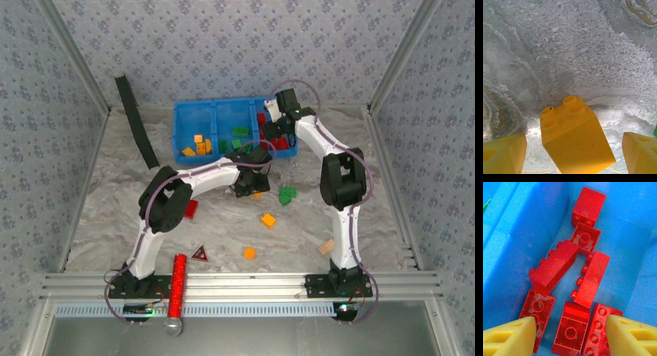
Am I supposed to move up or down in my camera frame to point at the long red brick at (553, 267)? up
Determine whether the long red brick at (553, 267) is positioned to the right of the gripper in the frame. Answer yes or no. no
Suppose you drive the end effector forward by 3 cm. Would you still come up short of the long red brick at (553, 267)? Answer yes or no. yes
